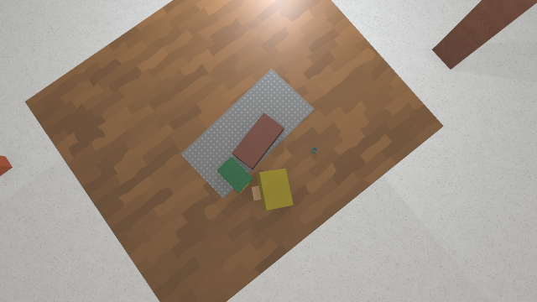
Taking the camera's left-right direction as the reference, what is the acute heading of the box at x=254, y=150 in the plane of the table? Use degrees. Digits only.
52

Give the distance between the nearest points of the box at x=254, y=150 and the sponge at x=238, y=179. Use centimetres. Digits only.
0.9

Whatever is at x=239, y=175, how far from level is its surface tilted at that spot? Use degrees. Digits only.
0

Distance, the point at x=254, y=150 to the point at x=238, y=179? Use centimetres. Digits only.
10.9

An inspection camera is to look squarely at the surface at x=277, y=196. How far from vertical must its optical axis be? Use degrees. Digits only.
23

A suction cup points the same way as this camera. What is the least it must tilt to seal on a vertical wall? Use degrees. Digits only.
80

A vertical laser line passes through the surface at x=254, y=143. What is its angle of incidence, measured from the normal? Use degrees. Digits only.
0

